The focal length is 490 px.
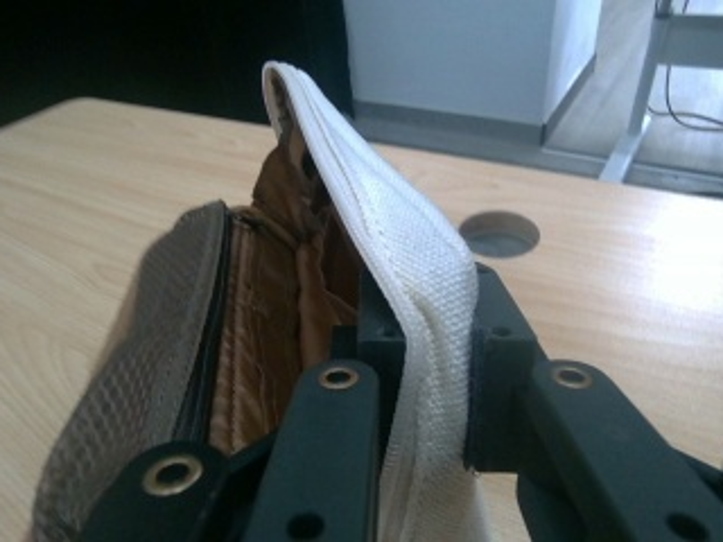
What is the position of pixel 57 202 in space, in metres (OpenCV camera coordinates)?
(-0.245, -0.056, 0.405)

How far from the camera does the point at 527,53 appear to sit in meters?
1.541

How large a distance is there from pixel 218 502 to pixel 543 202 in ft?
1.019

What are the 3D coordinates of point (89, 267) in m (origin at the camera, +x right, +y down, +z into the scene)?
(-0.177, -0.002, 0.327)

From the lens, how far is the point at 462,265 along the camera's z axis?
0.298 ft

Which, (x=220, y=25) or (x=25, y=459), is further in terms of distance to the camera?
(x=220, y=25)

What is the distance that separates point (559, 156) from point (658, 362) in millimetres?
1530

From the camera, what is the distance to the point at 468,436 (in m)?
0.081

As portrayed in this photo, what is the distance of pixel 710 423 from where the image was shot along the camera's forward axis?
19.0 centimetres

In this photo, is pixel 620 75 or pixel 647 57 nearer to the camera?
pixel 647 57

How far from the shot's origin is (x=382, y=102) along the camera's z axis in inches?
75.27

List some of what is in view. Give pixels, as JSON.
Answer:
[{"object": "pencil case", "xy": [247, 306]}]

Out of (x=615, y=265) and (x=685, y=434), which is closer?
(x=685, y=434)

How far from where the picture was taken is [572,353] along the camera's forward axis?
0.737 feet

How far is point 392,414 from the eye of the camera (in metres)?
0.078

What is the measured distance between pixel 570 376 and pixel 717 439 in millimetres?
164

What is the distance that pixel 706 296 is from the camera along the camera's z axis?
0.241 metres

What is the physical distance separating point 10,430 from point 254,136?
12.11 inches
